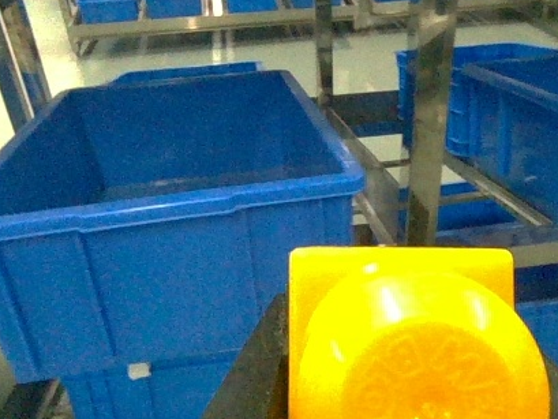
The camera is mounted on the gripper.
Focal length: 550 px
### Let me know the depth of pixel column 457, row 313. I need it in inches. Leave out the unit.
2.5

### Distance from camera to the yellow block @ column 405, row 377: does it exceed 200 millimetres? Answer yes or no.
no

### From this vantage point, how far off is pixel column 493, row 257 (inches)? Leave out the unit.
3.0

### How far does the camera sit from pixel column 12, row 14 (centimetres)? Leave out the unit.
113.3

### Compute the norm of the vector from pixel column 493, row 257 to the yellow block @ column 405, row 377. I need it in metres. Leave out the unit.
0.025

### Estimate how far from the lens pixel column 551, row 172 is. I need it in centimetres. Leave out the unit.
70.0

